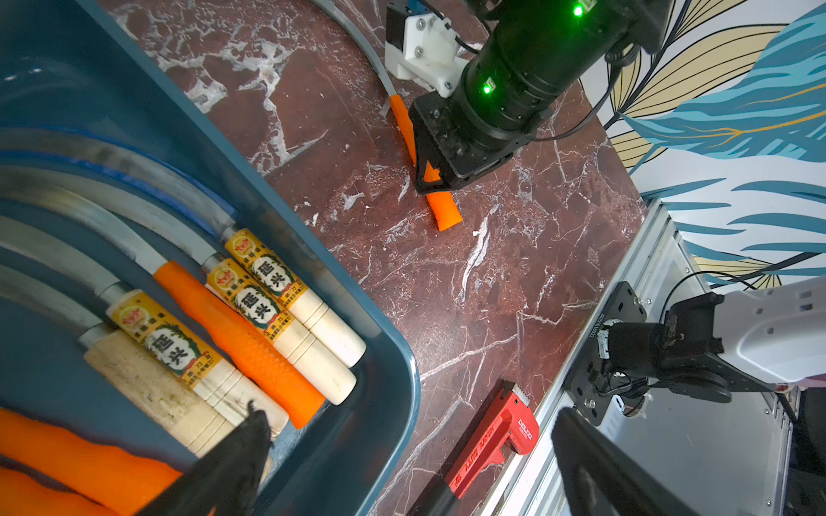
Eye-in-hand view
Q: To center the gripper on the blue tray near (78, 78), go left or right?
A: left
Q: depth from camera for the blue tray near (78, 78)
A: approximately 19.4 cm
